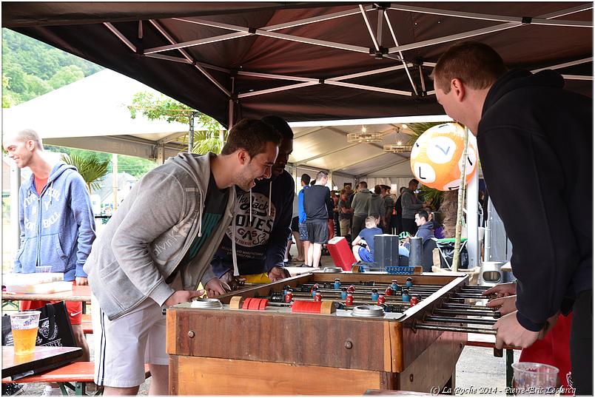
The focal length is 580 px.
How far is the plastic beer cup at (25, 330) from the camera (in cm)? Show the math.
Edges: (25, 311), (25, 355)
True size ≈ 17.3 cm
Size in the image = 355 - 311 = 44 px
Depth = focal length · true size / size in the image = 580 · 17.3 / 44 = 228.0 cm
